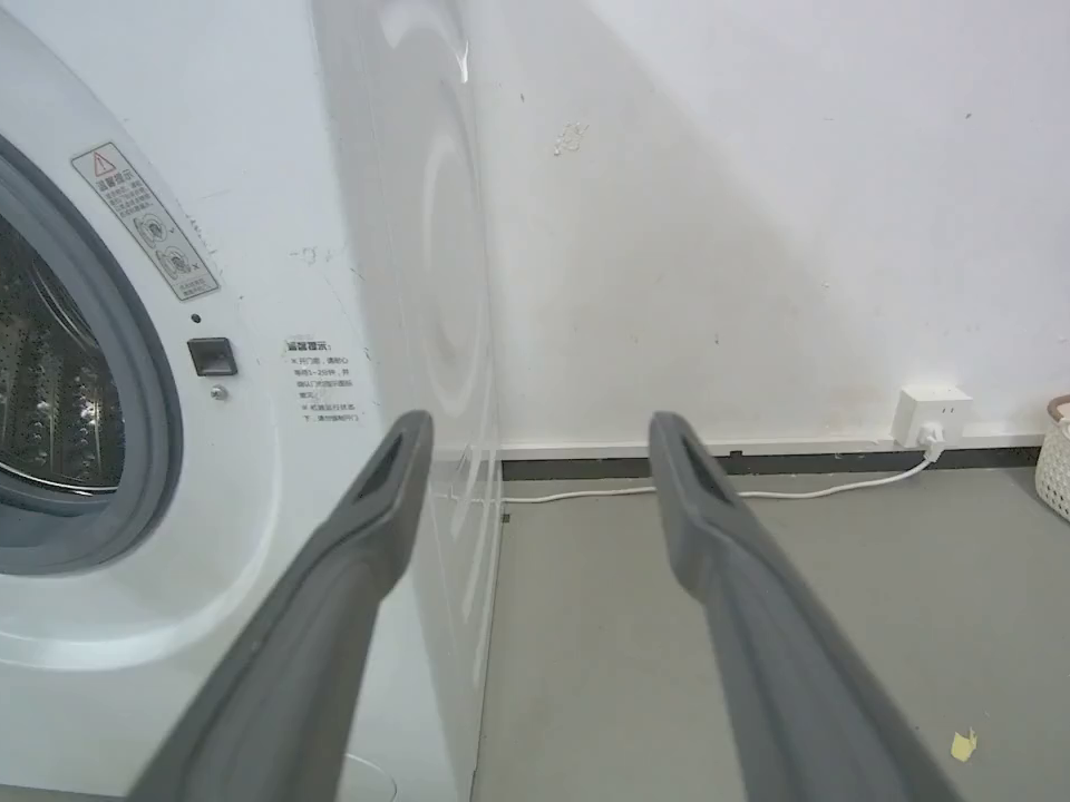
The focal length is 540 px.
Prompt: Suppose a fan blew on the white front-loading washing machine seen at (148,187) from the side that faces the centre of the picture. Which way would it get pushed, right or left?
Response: left

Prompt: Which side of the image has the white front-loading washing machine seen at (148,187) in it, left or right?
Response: left

